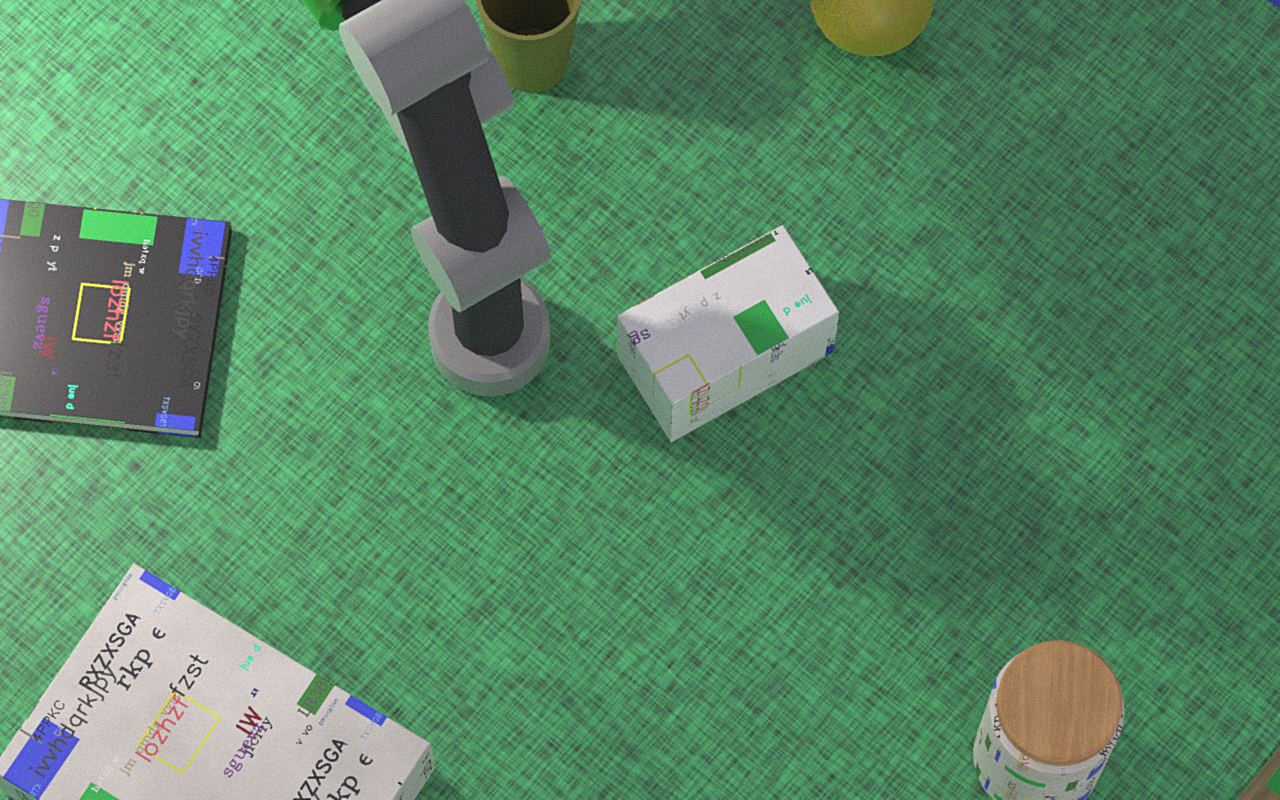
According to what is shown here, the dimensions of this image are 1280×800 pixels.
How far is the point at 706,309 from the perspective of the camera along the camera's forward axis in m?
2.417

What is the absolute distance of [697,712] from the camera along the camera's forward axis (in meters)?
2.409

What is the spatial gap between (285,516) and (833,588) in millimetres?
348

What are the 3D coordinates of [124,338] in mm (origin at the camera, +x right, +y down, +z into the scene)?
(-328, -39, 2473)

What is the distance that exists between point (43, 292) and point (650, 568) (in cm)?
42.8

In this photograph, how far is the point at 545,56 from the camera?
248.1cm

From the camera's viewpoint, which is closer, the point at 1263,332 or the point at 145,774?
the point at 145,774

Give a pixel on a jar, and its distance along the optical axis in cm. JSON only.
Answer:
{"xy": [1049, 724], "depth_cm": 226.3}

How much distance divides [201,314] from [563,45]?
0.945 feet

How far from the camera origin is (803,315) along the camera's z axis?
2416 millimetres

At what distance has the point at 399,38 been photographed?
214.8 cm

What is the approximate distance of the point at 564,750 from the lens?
7.878 ft

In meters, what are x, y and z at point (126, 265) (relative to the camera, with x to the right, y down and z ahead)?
(-0.329, -0.086, 2.490)

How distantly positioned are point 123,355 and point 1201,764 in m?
0.724

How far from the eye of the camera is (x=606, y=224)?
2.516 m

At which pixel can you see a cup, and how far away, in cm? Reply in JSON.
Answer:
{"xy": [530, 39], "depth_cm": 244.4}

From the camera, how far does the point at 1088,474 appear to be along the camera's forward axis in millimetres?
2461

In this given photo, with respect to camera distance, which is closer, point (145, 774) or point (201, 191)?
point (145, 774)
